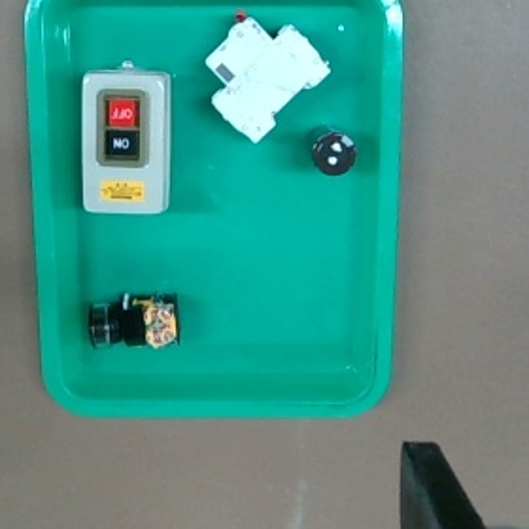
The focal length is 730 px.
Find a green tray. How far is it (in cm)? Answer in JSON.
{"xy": [273, 250], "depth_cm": 56.3}
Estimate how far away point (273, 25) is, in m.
0.530
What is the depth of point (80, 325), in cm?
56.6
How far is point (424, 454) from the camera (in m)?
0.139
